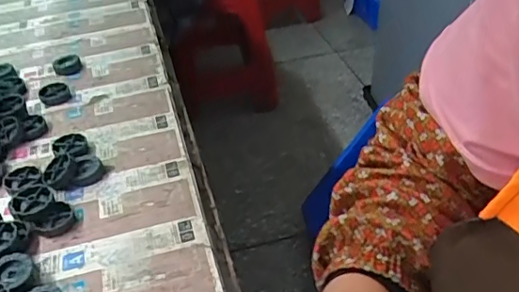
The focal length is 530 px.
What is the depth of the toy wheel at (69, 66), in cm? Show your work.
Endpoints: (52, 65), (82, 65)
True size: about 4.0 cm
Size in pixels = 82 - 52 = 30 px
Distance = focal length * true size / size in pixels = 530 * 4.0 / 30 = 70.7 cm
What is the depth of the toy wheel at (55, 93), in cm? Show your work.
Endpoints: (39, 99), (69, 89)
True size: about 3.9 cm
Size in pixels = sqrt((69 - 39)^2 + (99 - 89)^2) = 32 px
Distance = focal length * true size / size in pixels = 530 * 3.9 / 32 = 64.6 cm
